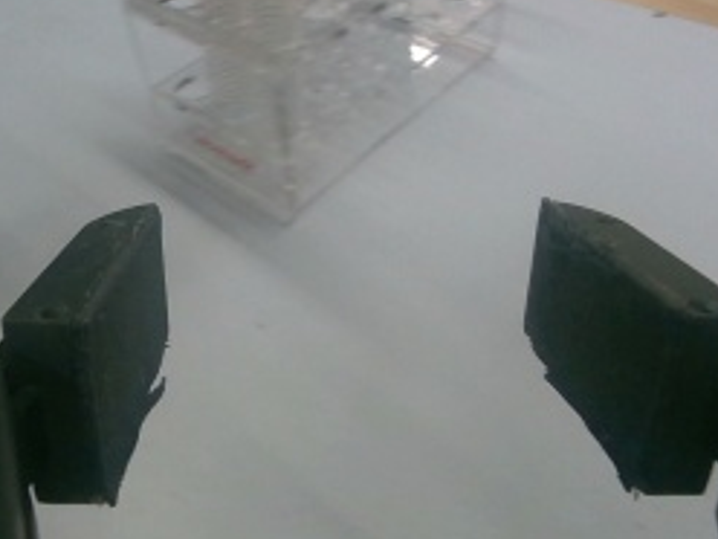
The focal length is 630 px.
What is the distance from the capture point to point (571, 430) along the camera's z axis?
0.640 feet

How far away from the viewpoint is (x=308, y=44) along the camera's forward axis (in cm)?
20.6

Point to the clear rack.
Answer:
(328, 68)

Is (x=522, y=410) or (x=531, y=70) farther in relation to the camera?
(x=531, y=70)

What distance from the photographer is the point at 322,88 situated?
0.755ft

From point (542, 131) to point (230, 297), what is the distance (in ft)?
0.52

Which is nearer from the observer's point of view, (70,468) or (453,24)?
(70,468)

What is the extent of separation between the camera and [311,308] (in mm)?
223

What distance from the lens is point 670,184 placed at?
10.42 inches

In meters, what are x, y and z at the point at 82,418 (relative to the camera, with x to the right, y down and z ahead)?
(-0.032, 0.017, 0.071)

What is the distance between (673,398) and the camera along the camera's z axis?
0.259ft

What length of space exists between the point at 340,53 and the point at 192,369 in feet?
0.41

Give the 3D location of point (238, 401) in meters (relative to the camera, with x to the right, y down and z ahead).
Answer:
(-0.039, 0.042, 0.199)

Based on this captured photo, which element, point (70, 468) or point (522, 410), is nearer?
point (70, 468)

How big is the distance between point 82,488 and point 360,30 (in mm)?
191

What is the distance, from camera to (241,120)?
0.23 m

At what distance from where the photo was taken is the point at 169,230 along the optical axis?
248mm

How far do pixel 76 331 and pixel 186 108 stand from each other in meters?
0.20
